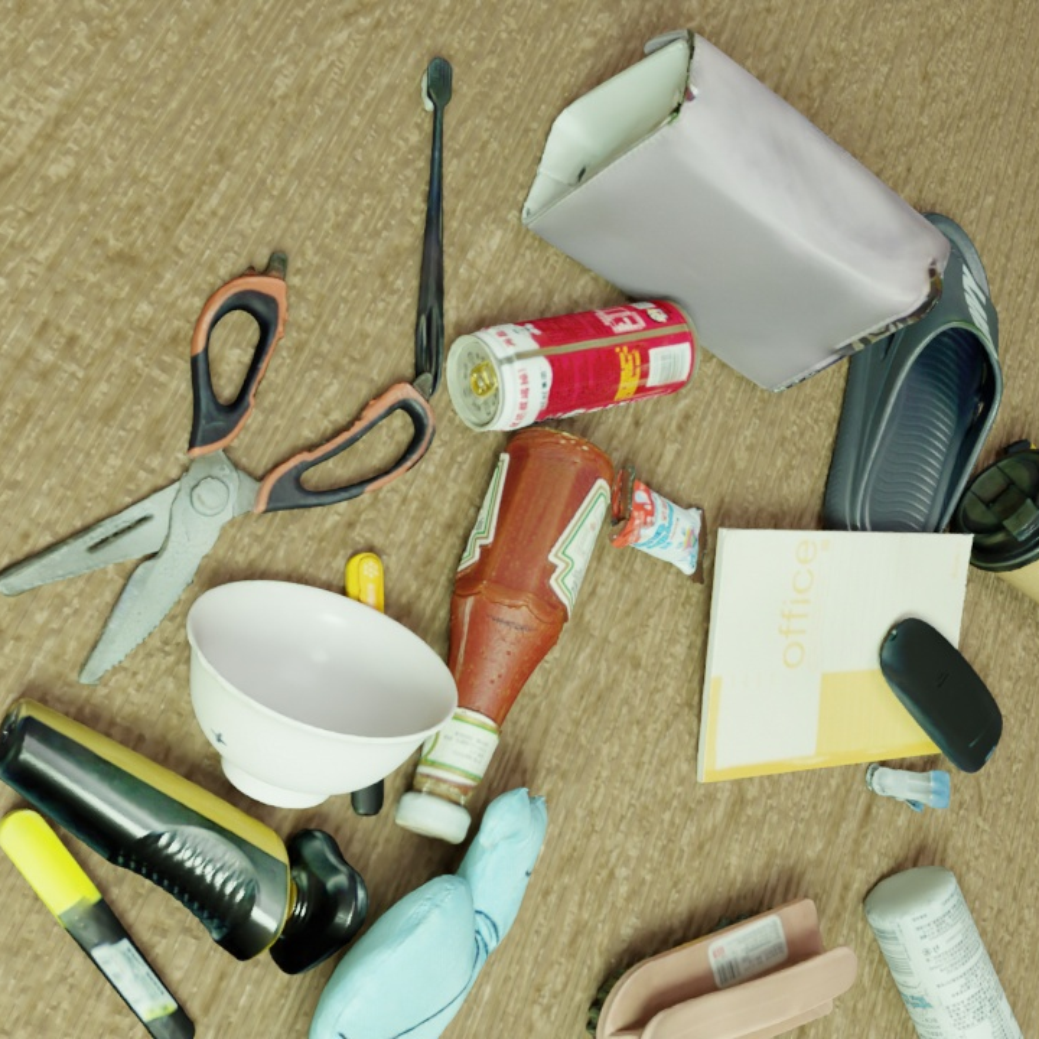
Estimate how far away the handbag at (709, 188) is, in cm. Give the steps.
Endpoints: (576, 99), (881, 336)
Actual span ≈ 21.3 cm
Apparent span = √((881 - 576)² + (336 - 99)²) = 386 px
Focal length ≈ 1320 px
Distance = focal length · actual span / apparent span = 1320 · 21.3 / 386 = 72.8 cm
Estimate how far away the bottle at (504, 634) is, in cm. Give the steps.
Endpoints: (575, 435), (422, 836)
Actual span ≈ 21.0 cm
Apparent span = √((575 - 422)² + (836 - 435)²) = 429 px
Distance = focal length · actual span / apparent span = 1320 · 21.0 / 429 = 64.6 cm
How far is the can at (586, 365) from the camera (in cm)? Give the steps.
Endpoints: (447, 389), (693, 332)
Actual span ≈ 13.4 cm
Apparent span = √((693 - 447)² + (389 - 332)²) = 253 px
Distance = focal length · actual span / apparent span = 1320 · 13.4 / 253 = 69.9 cm
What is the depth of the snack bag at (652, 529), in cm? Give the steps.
Endpoints: (614, 502), (703, 539)
Actual span ≈ 5.3 cm
Apparent span = √((703 - 614)² + (539 - 502)²) = 96 px
Distance = focal length · actual span / apparent span = 1320 · 5.3 / 96 = 72.9 cm
